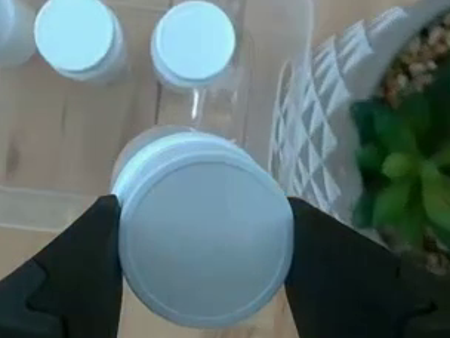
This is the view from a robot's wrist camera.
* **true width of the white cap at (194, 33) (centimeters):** 3.8
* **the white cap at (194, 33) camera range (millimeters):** 221
